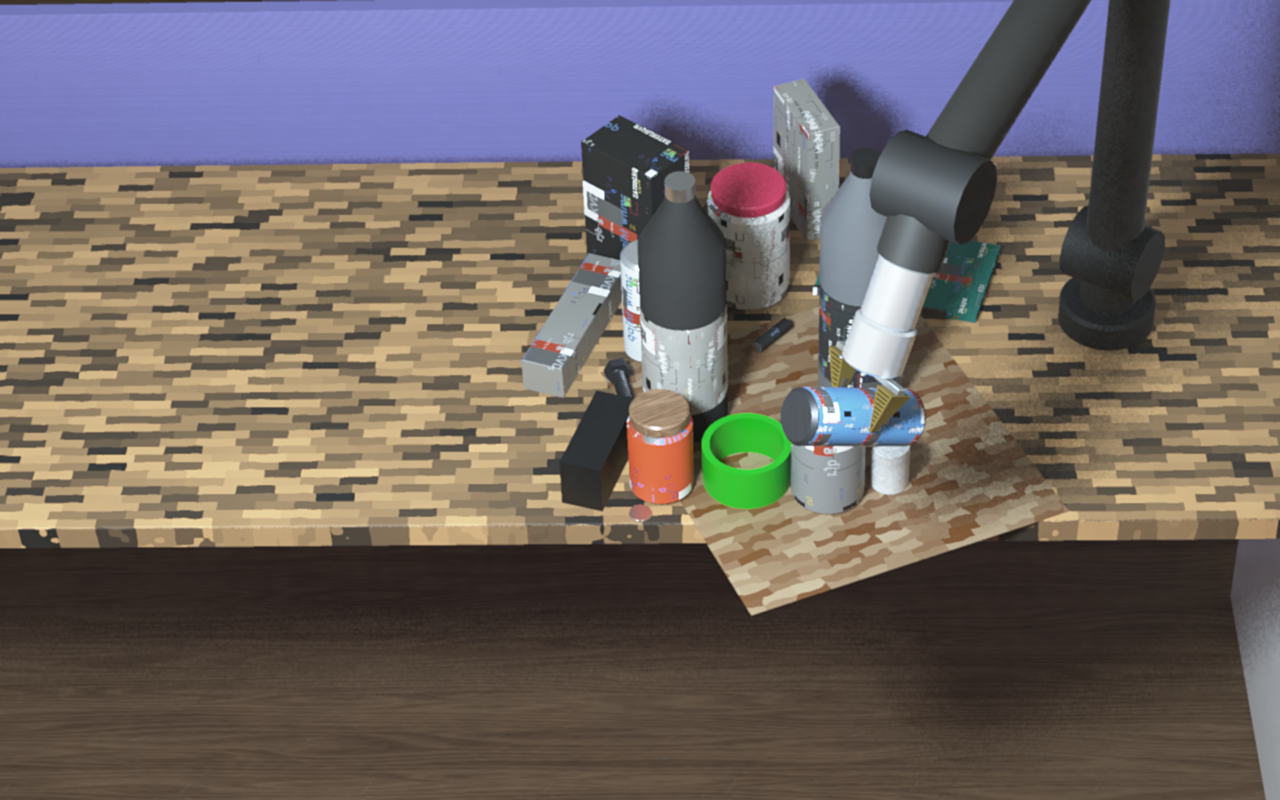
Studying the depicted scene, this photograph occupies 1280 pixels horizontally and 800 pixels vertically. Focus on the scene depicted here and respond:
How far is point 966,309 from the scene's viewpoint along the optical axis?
10.730 ft

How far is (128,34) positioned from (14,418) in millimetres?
559

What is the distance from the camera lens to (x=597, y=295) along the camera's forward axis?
3258 mm

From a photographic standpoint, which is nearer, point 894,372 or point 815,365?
point 894,372

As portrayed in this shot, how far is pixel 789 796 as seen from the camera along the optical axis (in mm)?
3749

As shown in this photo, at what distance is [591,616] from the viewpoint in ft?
13.077

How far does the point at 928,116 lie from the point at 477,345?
0.671 m

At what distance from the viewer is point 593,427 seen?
10.105 feet

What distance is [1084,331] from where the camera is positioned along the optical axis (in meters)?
3.218

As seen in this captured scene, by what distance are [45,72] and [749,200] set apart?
2.988ft

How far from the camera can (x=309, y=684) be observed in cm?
391.1

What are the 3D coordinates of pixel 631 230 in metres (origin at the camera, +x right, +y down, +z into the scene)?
(-0.009, -0.184, 3.284)

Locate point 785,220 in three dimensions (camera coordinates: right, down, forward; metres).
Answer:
(0.155, -0.191, 3.233)

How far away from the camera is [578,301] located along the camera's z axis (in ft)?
10.666

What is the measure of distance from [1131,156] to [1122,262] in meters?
0.129

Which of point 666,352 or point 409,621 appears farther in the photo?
point 409,621

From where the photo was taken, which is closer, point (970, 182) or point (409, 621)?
point (970, 182)
